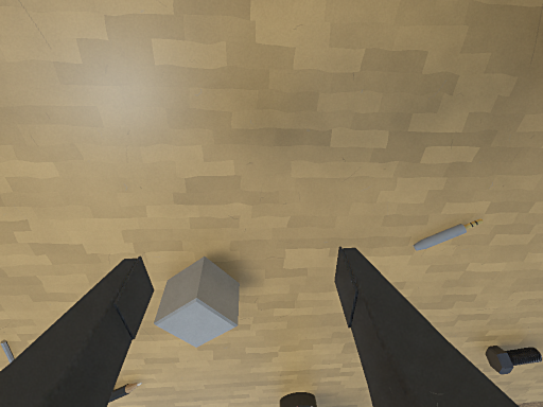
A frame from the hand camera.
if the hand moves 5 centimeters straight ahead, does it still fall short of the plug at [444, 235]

Yes.

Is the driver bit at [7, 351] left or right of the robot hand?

Left.

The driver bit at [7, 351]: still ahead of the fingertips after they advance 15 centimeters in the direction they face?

No.

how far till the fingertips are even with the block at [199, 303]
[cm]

4.7 centimeters.

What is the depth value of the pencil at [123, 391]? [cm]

30.5 centimeters.

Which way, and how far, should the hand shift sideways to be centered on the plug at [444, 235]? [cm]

14.7 centimeters to the right.

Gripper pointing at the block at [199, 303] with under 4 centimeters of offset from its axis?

No.

